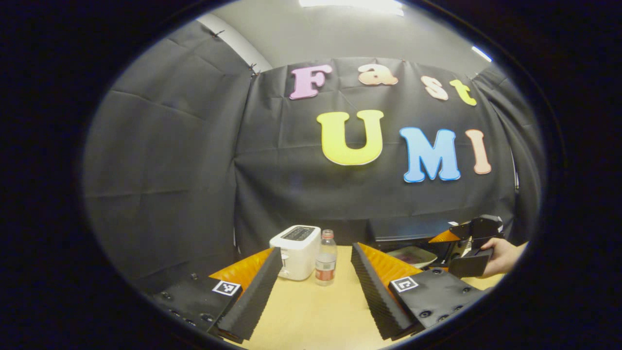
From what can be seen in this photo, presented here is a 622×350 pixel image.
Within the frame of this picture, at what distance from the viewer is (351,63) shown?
80.1 centimetres

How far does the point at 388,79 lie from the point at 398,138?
0.487 meters

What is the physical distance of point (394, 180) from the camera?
0.658m

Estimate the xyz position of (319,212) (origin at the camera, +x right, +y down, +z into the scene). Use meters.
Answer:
(0.039, 0.190, 0.741)

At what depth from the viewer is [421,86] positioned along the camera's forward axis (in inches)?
25.08

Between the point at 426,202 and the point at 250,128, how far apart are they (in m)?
1.099

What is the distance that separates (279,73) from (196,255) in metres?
1.416

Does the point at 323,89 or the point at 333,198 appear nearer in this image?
the point at 333,198

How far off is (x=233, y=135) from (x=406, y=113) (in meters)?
1.006

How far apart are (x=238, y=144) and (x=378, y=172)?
82.2 cm

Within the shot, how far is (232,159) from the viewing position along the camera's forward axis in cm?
81.4

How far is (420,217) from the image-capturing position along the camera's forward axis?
50.6 centimetres

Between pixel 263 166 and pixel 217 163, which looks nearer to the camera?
pixel 217 163

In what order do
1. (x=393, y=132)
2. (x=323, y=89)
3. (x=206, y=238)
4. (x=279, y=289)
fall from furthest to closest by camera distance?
(x=323, y=89) → (x=393, y=132) → (x=206, y=238) → (x=279, y=289)

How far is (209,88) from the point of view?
0.612m

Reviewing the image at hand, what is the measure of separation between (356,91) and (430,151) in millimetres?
566

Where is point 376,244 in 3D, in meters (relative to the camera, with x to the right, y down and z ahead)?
(0.180, 0.209, 0.369)

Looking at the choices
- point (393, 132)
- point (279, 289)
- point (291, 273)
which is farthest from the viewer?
point (393, 132)

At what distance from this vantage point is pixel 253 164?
84.4 centimetres

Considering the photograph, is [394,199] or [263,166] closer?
[394,199]

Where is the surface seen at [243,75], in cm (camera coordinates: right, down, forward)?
(-53.9, -91.9, 88.0)

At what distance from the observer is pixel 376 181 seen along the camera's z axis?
26.83 inches

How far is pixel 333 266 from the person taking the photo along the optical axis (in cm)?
38.8
